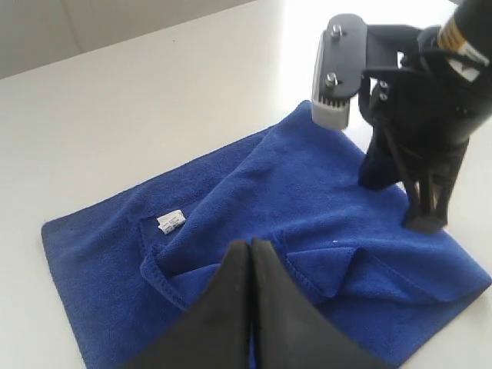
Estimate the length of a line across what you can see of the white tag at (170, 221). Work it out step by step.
Physical size ≈ 2.8 cm
Endpoints: (158, 228), (183, 215)
Size in the image = sqrt((183 - 158)^2 + (228 - 215)^2) = 28 px
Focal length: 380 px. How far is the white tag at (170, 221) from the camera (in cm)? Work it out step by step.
Depth = focal length * physical size / size in the image = 380 * 2.8 / 28 = 38.0 cm
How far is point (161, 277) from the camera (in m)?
0.359
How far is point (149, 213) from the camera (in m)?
0.407
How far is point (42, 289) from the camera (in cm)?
35.0
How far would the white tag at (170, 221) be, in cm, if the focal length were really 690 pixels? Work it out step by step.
Depth = focal length * physical size / size in the image = 690 * 2.8 / 28 = 69.0 cm
